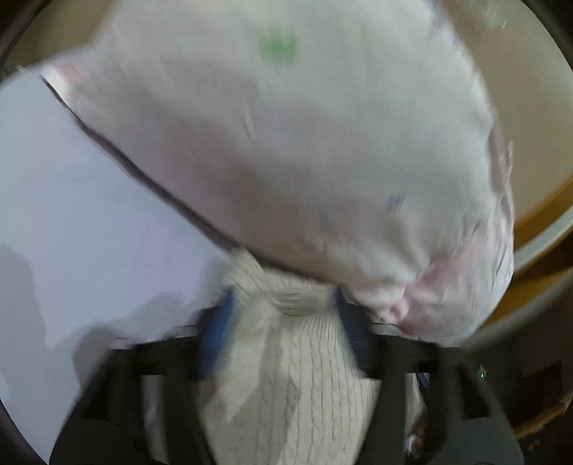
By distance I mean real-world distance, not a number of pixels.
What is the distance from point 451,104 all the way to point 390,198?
110 millimetres

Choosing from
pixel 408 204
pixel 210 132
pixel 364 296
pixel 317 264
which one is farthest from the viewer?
pixel 364 296

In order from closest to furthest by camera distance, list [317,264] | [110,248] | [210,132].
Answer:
[110,248] < [210,132] < [317,264]

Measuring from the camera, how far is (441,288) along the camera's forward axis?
0.338 meters

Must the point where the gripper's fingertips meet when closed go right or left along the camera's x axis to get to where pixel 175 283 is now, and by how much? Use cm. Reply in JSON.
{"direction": "left", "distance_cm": 7.9}

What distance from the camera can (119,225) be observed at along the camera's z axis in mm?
128

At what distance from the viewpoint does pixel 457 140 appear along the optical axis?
0.471 ft

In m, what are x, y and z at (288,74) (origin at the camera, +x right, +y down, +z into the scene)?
(0.003, -0.107, 0.118)

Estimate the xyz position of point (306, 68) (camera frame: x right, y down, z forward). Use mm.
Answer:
(15, -111, 114)

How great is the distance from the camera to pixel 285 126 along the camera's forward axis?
0.143m

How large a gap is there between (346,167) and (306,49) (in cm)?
9.7

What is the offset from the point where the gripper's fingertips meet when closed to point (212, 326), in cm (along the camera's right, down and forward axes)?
(-2.9, 0.2, -5.0)

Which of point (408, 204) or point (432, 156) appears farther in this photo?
point (408, 204)

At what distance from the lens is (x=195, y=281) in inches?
6.21

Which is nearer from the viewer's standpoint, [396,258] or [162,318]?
[162,318]

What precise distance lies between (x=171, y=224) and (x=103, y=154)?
3.72 inches

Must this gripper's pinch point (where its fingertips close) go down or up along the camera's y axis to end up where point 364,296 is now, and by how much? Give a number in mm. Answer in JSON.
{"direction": "down", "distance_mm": 54}

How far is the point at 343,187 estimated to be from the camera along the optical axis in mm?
177

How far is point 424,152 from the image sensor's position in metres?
0.153

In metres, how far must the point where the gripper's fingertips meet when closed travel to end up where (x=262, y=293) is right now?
0.076

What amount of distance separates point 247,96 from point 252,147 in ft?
0.133

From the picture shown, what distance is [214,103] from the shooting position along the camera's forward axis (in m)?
0.130

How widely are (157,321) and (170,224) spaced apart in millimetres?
79

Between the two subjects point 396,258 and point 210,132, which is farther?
point 396,258

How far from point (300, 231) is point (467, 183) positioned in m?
0.202

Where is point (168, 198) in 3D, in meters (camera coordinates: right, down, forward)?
(-0.102, -0.032, 0.172)

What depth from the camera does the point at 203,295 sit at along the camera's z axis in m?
0.157
